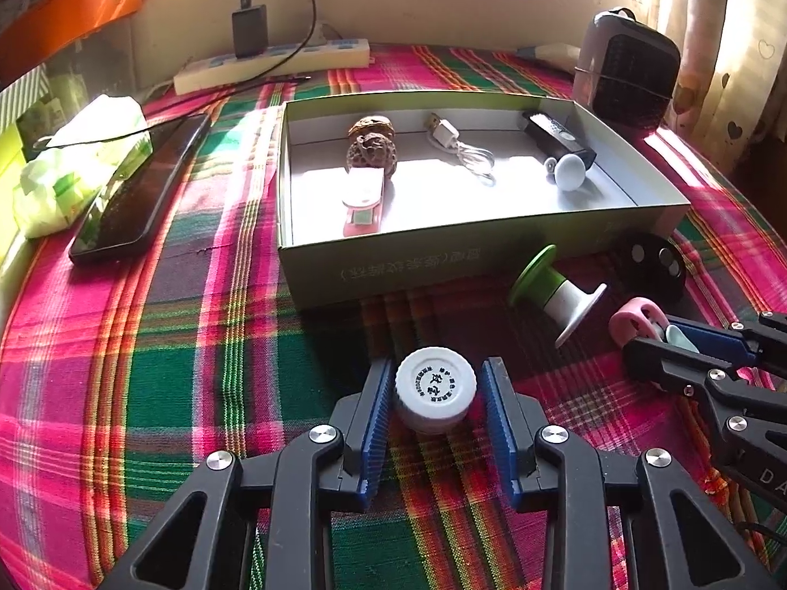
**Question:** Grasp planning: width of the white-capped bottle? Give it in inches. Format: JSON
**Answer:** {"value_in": 1.0}

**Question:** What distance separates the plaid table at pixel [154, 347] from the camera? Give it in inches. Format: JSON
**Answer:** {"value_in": 4.6}

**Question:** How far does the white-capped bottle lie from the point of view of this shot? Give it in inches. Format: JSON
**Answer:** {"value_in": 4.3}

